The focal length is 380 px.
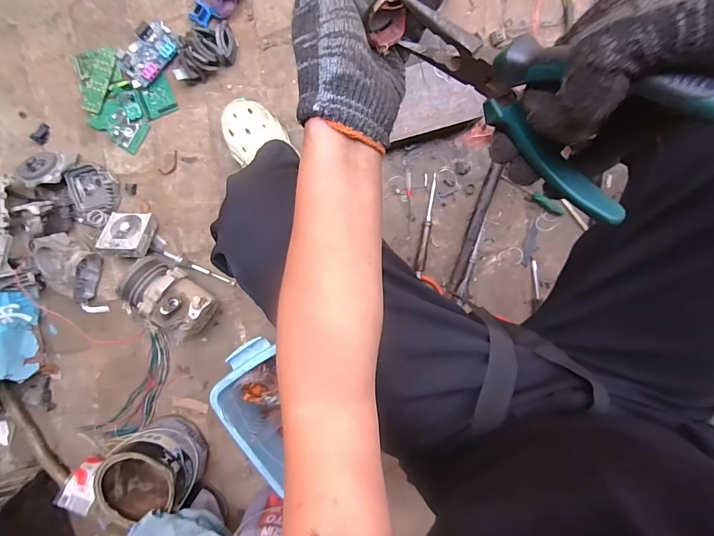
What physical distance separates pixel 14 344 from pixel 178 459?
16.84 inches

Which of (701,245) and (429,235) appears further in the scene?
(429,235)

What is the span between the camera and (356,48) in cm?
22.5

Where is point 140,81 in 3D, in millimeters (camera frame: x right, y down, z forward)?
(-424, -365, 750)

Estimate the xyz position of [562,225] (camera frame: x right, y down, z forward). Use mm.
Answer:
(406, -85, 759)

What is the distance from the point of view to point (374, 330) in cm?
30.6

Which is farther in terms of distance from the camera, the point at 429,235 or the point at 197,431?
the point at 197,431

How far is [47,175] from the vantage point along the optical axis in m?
0.750

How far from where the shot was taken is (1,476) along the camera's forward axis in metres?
0.902

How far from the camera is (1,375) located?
0.787 m

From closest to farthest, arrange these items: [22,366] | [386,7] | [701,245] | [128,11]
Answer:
[386,7] < [701,245] < [128,11] < [22,366]

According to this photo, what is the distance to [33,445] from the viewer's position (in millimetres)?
904

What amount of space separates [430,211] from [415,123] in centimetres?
17.2

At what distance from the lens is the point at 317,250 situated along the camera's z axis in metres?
0.265

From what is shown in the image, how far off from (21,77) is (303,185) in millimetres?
884

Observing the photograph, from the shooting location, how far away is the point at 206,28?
2.319 ft

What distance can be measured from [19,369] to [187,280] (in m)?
0.420

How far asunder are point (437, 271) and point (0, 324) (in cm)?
91.7

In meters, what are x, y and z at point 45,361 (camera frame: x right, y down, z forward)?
(-0.722, 0.216, 0.890)

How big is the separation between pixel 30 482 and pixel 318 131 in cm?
111.5

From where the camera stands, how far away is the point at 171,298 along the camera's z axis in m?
0.734

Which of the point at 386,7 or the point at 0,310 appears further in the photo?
the point at 0,310

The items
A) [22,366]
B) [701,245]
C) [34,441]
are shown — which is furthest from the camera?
[34,441]
